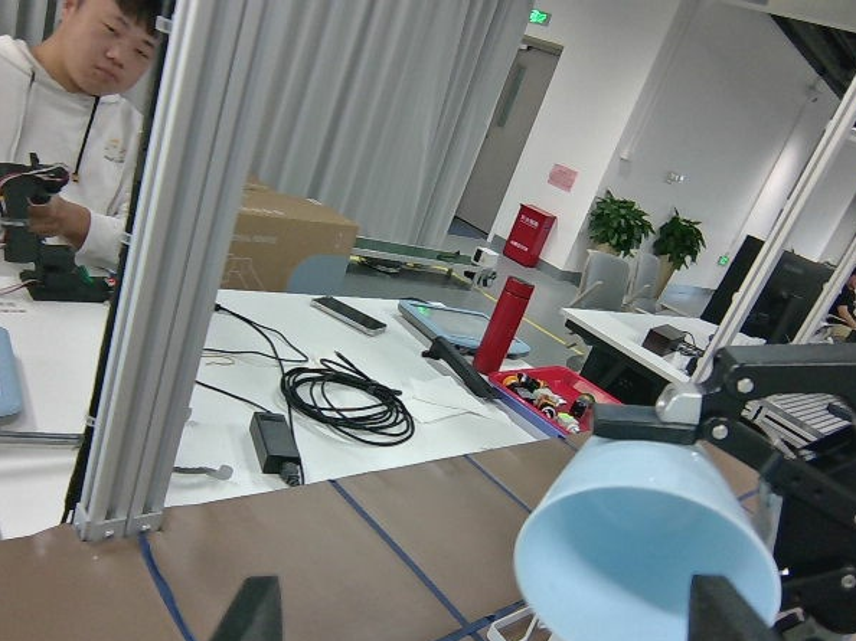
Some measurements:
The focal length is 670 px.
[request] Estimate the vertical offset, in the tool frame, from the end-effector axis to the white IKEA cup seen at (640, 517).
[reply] For the arm to point straight at the white IKEA cup seen at (640, 517), its up/down shift in the tool frame is 2.2 centimeters down.
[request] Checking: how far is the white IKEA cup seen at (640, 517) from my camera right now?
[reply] The camera is 26.7 centimeters from the white IKEA cup seen at (640, 517).
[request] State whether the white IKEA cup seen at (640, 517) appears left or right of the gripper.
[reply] For the white IKEA cup seen at (640, 517), it's right.
